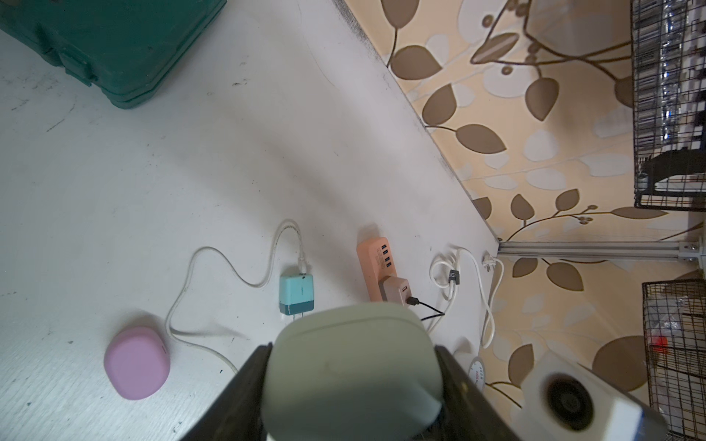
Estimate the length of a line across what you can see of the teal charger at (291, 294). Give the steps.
Real span ≈ 4.5 cm
Edges: (278, 294), (313, 294)
Span in the image = 313 − 278 = 35 px
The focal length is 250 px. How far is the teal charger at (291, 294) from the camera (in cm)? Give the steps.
Depth = focal length × real span ÷ span in the image = 250 × 4.5 ÷ 35 = 32.1 cm
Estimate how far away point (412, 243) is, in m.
0.510
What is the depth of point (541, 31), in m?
0.378
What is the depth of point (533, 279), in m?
0.741
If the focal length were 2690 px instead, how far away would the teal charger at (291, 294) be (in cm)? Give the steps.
Depth = focal length × real span ÷ span in the image = 2690 × 4.5 ÷ 35 = 345.9 cm
